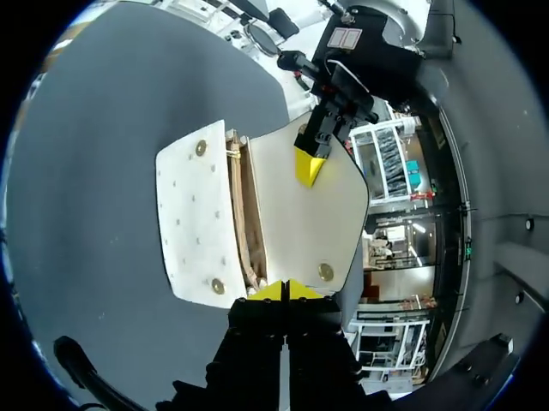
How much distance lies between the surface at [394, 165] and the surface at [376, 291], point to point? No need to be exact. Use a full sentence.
The straight-line distance between the surface at [394, 165] and the surface at [376, 291] is 3551 millimetres.
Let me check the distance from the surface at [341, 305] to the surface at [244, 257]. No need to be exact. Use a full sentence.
The direct distance between the surface at [341, 305] and the surface at [244, 257] works out to 1020 millimetres.
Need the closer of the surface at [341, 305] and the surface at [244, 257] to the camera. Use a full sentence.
The nearer to the camera, of the surface at [341, 305] and the surface at [244, 257], is the surface at [244, 257].
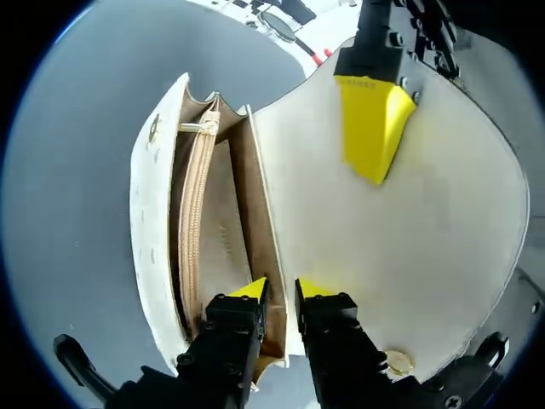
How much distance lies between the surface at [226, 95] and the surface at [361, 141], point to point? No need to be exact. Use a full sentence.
The straight-line distance between the surface at [226, 95] and the surface at [361, 141] is 275 millimetres.
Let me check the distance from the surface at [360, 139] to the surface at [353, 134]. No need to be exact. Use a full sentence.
The direct distance between the surface at [360, 139] and the surface at [353, 134] works out to 4 millimetres.
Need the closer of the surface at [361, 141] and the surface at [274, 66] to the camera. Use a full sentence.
The nearer to the camera, of the surface at [361, 141] and the surface at [274, 66], is the surface at [361, 141].
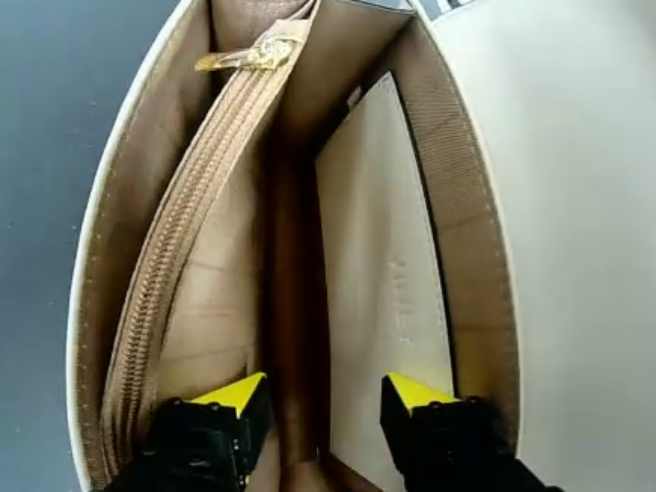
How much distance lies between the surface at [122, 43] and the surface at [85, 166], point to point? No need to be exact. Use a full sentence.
The straight-line distance between the surface at [122, 43] and the surface at [85, 166] is 81 millimetres.
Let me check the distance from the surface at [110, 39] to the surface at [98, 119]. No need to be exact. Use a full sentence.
The direct distance between the surface at [110, 39] and the surface at [98, 119] works out to 56 millimetres.
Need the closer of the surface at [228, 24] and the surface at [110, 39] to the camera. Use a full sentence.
The nearer to the camera, of the surface at [228, 24] and the surface at [110, 39], is the surface at [228, 24].
